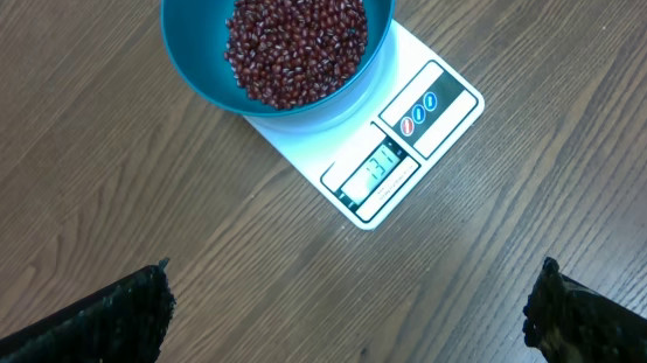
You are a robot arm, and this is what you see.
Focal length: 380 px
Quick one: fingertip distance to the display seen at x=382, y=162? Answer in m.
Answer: 0.228
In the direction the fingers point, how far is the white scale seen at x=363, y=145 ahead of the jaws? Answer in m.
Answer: 0.221
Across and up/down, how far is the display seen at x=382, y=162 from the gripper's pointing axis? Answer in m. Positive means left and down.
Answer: [-0.022, 0.076]
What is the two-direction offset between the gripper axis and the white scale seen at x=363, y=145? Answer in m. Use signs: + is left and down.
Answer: [-0.006, 0.063]
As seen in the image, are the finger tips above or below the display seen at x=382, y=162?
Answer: below
